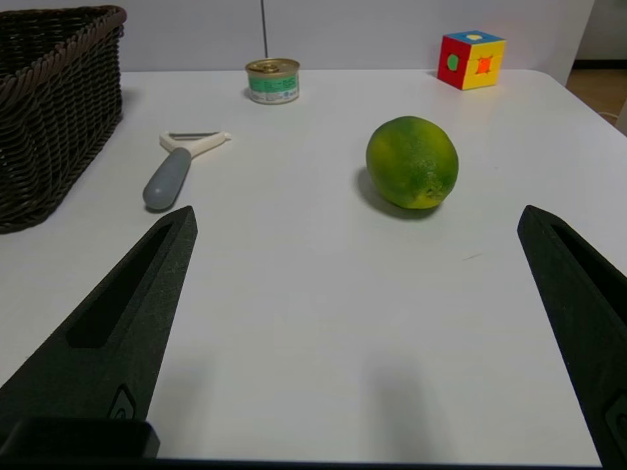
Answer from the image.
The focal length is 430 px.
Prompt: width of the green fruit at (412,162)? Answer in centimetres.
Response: 6.7

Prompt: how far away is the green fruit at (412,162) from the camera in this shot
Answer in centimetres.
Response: 29.6

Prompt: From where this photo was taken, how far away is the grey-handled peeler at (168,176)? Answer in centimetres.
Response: 35.0

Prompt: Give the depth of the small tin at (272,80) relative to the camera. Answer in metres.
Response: 0.494

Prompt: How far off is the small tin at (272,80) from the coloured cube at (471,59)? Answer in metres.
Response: 0.248

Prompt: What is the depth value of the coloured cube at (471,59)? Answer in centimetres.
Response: 52.4

